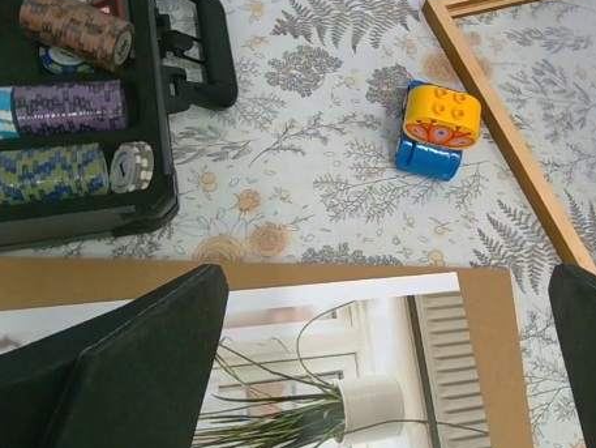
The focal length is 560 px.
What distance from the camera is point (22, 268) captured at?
447 mm

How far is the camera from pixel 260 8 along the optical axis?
55.6 centimetres

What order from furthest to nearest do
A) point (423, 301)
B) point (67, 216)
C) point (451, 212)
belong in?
point (451, 212) → point (423, 301) → point (67, 216)

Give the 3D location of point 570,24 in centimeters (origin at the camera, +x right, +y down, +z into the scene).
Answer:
(30.7, -22.6, 58.1)

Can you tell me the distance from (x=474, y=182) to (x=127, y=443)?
446 mm

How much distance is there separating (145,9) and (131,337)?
43.6 centimetres

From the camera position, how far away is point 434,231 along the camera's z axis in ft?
1.566

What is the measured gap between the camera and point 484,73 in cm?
54.6

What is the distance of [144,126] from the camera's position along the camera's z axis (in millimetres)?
440

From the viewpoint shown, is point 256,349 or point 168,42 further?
point 168,42

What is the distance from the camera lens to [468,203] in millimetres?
490

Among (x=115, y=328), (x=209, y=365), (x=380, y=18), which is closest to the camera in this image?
(x=115, y=328)

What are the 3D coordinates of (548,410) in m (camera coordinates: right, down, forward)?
(0.200, 0.150, 0.426)

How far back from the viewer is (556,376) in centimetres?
43.6

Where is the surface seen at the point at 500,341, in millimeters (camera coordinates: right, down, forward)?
(166, 96, 442)

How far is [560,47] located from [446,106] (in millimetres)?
232

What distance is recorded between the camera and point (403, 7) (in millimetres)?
571

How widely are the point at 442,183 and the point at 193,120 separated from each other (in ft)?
0.740

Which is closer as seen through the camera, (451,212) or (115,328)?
(115,328)

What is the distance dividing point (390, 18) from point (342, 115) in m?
0.133

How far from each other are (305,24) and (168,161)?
218 millimetres

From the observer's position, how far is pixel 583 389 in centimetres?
11.7

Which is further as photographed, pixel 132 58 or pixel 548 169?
pixel 548 169
